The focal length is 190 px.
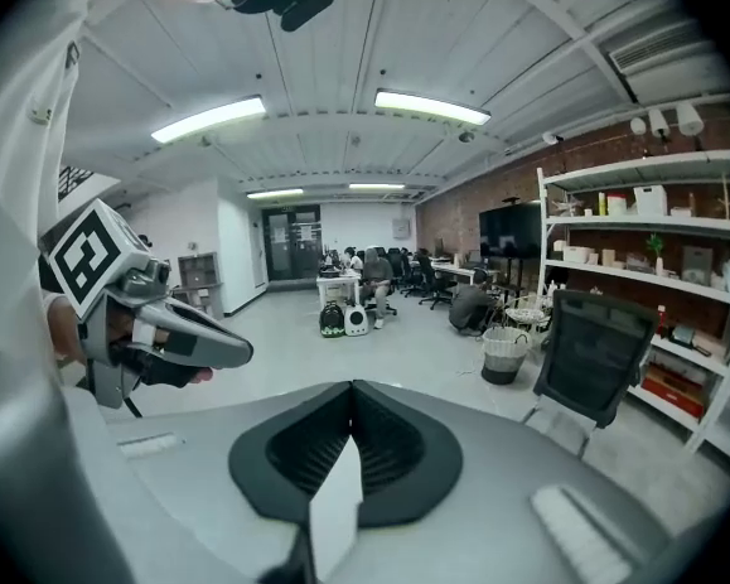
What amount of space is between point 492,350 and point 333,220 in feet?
14.731

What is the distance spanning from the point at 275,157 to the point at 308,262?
2734 mm

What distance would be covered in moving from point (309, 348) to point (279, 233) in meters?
3.670

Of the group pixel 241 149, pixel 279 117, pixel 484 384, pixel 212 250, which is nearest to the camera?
pixel 484 384

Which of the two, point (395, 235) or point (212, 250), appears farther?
point (395, 235)

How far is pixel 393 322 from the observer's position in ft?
9.253

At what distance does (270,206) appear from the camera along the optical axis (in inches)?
167.58

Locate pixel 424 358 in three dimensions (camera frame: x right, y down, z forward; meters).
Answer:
(0.614, 0.690, 1.875)

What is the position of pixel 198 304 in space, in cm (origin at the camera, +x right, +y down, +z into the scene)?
(-303.9, 24.8, 278.3)

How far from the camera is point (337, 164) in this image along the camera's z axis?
3126 millimetres

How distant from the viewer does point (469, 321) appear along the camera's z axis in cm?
223.1

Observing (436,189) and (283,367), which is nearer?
(283,367)

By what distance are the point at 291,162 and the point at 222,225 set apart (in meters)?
1.713

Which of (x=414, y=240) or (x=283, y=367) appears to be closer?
(x=283, y=367)

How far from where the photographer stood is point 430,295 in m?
3.982

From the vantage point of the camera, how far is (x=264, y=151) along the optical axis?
2.290 m

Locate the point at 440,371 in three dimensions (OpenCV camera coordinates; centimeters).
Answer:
(70.5, 73.8, 164.3)

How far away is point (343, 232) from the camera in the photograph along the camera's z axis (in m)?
4.813

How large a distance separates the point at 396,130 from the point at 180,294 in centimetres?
442.6

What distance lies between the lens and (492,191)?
265.1 centimetres

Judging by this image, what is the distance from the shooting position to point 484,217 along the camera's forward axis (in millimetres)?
2482

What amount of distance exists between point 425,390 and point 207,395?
186.2cm

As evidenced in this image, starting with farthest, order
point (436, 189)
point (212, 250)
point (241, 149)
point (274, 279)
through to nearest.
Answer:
point (274, 279) > point (436, 189) > point (212, 250) > point (241, 149)
